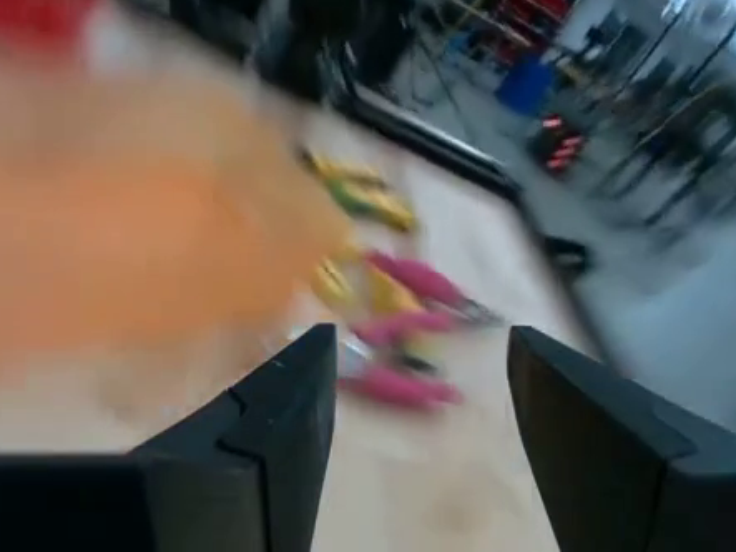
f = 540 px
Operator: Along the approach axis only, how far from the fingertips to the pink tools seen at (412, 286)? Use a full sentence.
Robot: The along-axis distance from the fingertips to the pink tools seen at (412, 286) works out to 28.3 cm.
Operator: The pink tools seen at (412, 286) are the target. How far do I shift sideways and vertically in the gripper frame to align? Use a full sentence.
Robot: To line the gripper up with the pink tools seen at (412, 286) in its own frame, it should move 1.9 cm to the right and 11.3 cm down.
